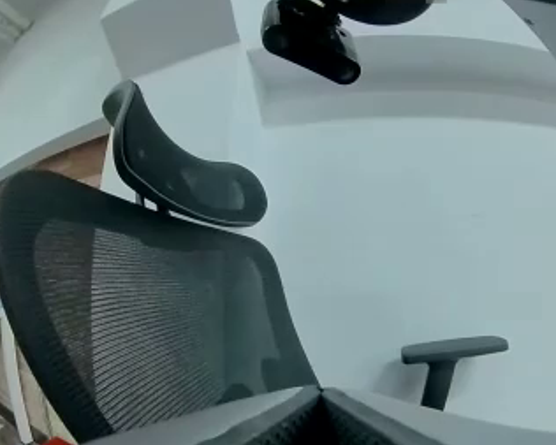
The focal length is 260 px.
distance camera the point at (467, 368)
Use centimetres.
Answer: about 48.6 cm
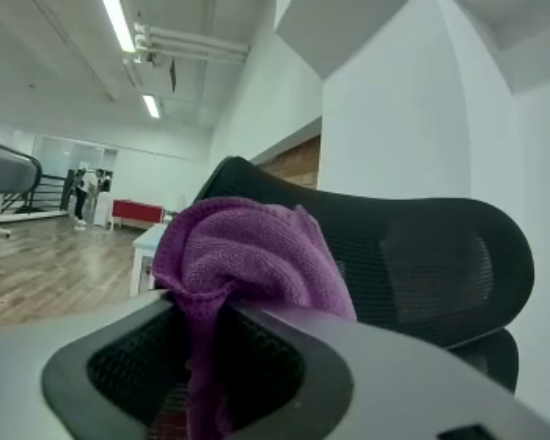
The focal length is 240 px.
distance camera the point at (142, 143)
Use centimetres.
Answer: about 382.0 cm
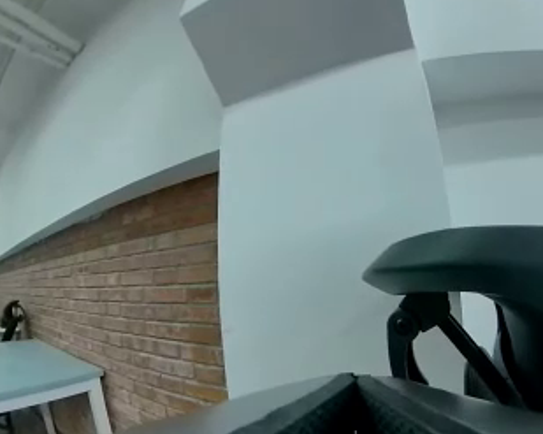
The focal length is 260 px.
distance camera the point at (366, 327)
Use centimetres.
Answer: about 32.9 cm
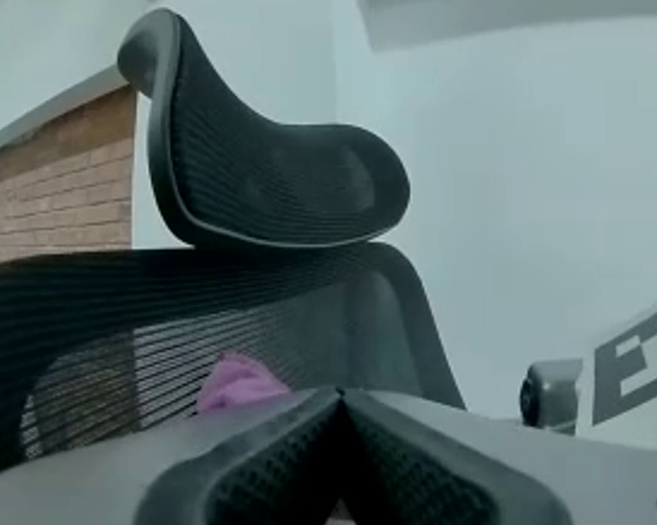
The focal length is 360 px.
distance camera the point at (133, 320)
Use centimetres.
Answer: about 15.9 cm
